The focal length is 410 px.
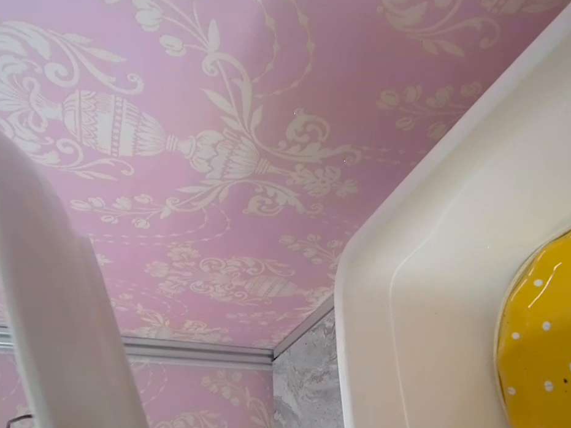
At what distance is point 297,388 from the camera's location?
2.624 feet

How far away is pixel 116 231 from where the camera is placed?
1.914 feet

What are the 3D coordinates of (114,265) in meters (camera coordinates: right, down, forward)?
(-0.267, 0.078, 0.655)

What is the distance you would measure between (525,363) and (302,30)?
32.4 centimetres

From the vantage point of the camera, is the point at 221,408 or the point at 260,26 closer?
the point at 260,26

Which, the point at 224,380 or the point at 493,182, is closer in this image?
the point at 493,182

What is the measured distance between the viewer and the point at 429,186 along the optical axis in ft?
0.94

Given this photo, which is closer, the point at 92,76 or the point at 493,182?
the point at 493,182

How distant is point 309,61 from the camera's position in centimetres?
38.6

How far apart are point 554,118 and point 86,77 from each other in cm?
37.4

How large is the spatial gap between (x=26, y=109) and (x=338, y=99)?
0.30 metres

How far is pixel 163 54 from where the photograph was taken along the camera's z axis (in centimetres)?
37.7

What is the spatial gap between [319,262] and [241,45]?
14.99 inches

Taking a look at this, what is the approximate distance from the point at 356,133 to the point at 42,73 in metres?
0.30

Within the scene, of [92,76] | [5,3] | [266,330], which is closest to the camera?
[5,3]

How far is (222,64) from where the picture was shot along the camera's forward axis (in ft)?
1.26

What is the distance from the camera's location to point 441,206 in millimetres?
302

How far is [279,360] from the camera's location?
899mm

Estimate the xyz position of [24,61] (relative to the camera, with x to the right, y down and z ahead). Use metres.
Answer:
(-0.225, -0.121, 0.380)

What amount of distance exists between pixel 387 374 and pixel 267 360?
2.362 ft

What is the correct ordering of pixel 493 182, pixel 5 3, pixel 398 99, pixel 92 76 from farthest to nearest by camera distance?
pixel 398 99 → pixel 92 76 → pixel 5 3 → pixel 493 182

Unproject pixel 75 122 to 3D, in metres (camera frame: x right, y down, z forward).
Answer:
(-0.210, -0.083, 0.434)

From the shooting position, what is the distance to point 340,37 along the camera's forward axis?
1.209ft
